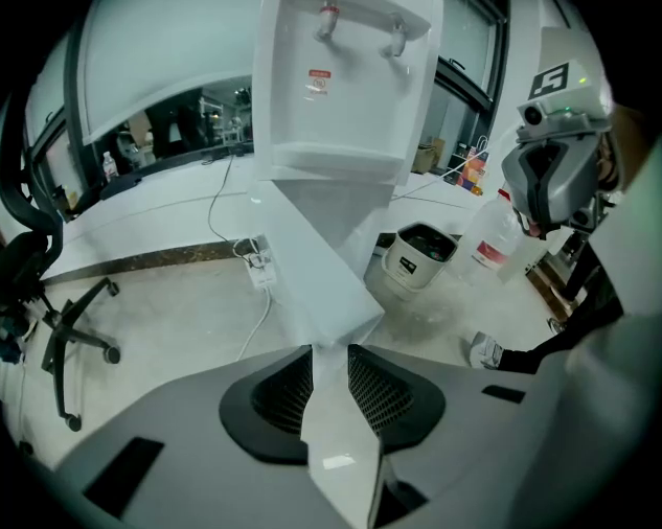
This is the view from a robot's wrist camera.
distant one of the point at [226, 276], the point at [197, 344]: the point at [226, 276]
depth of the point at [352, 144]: 10 in
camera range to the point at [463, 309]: 22 in
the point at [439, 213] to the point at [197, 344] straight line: 48 in
